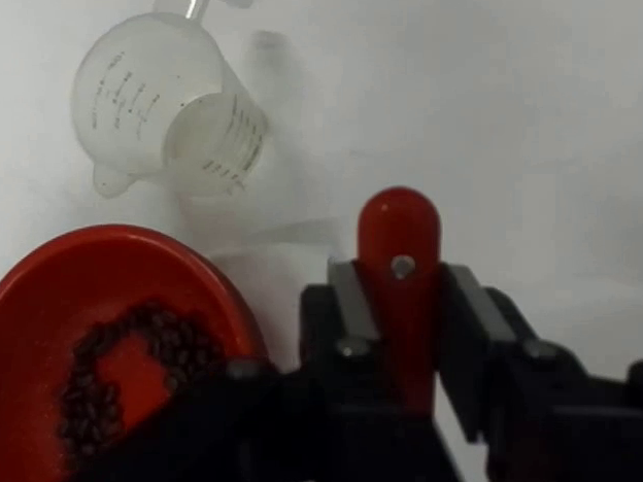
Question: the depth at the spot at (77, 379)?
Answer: Maybe 0.403 metres.

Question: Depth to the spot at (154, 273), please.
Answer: The depth is 0.380 metres.

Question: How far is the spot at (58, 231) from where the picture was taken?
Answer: Estimated at 0.459 metres.

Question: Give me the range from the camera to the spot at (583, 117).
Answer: 0.386 metres or so.

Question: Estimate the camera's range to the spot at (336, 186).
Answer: Approximately 0.414 metres.

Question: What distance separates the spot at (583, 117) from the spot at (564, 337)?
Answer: Around 0.109 metres.

